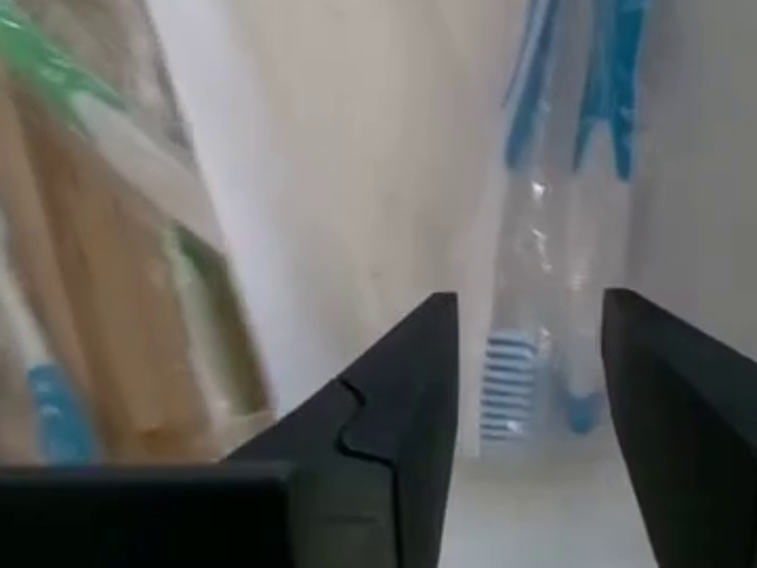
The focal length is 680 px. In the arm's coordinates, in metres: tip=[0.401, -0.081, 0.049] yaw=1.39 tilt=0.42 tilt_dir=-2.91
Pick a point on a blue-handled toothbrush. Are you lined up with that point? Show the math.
Blue-handled toothbrush: pixel (579, 219)
Going straight down, the gripper lands at: (558, 285)
Error right in the picture: about 0.004 m
Error up in the picture: about 0.015 m
Picture right, in the arm's axes = (cos(yaw), sin(yaw)) = (cos(1.39), sin(1.39)) = (0.180, 0.984)
Picture up, in the arm's axes = (-sin(yaw), cos(yaw)) = (-0.984, 0.180)
Move = error right * picture right + error up * picture up = 0.004 * (0.180, 0.984) + 0.015 * (-0.984, 0.180) = (-0.014, 0.007) m
New position = tip + move = (0.401, -0.081) + (-0.014, 0.007) = (0.387, -0.074) m
Length of the move = sqrt((-0.014)^2 + 0.007^2) = 0.016 m
Lined up (within 0.02 m)? 0.016 < 0.02, so yes
